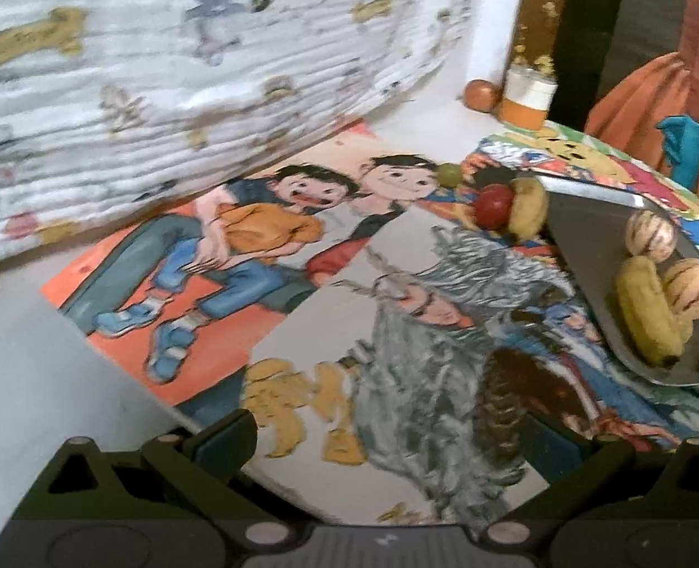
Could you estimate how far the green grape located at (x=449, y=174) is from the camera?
The depth is 37.9 cm.

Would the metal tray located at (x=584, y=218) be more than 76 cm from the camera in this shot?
No

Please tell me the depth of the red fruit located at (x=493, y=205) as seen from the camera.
Maybe 31.6 cm.

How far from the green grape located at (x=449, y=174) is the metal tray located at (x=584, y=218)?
Somewhere around 15.1 cm.

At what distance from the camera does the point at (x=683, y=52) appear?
It's about 55.8 cm away.

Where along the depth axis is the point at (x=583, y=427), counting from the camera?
Roughly 17.0 cm from the viewpoint.

